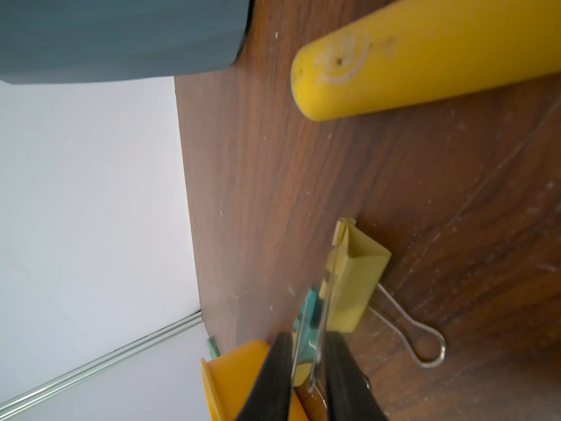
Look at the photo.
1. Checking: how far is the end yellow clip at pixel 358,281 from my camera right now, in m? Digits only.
0.099
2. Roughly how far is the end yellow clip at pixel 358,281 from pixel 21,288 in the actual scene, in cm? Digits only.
68.5
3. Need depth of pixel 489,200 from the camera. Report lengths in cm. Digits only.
6.2
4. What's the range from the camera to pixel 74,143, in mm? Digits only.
378
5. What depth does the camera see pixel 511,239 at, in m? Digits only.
0.059
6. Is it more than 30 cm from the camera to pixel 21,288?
yes
